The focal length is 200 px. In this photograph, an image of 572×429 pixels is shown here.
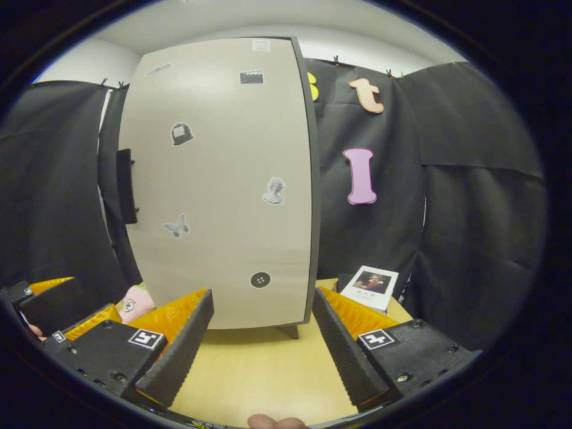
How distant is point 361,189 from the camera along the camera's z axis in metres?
0.756

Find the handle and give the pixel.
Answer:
(126,185)

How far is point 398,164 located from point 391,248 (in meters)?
0.446

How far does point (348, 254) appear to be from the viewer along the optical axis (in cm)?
78.9

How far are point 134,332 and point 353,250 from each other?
32.80 inches

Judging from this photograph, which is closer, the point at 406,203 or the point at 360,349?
the point at 360,349

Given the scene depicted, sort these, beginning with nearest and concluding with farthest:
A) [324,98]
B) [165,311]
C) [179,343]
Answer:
1. [179,343]
2. [165,311]
3. [324,98]

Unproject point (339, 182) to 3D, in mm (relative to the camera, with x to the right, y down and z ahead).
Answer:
(215, -144, 737)

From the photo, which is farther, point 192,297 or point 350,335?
point 192,297

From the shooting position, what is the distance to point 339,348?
0.076 meters

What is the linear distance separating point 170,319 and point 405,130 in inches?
42.16

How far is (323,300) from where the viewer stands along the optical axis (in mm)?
121

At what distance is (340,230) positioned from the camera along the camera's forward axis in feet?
2.521

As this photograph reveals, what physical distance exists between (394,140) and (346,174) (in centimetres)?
34.0

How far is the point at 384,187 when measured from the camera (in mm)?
762

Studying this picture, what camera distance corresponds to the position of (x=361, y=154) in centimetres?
73.1

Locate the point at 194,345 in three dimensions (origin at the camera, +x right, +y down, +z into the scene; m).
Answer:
(-0.049, 0.086, 0.075)

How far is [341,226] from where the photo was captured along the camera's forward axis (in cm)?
76.6
